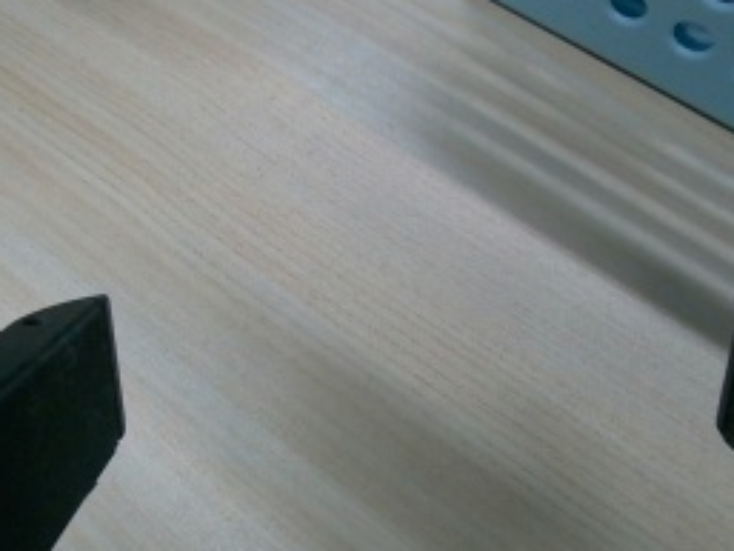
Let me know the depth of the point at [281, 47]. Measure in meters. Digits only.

0.164

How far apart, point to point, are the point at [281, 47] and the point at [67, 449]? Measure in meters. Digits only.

0.123

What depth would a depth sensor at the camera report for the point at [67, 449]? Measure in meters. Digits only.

0.072

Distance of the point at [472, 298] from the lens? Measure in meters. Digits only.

0.141

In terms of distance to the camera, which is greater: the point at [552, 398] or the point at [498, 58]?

point at [498, 58]

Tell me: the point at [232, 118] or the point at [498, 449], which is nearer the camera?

point at [498, 449]

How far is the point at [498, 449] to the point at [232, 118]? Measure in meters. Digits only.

0.103

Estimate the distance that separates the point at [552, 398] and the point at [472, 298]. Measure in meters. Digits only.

0.028

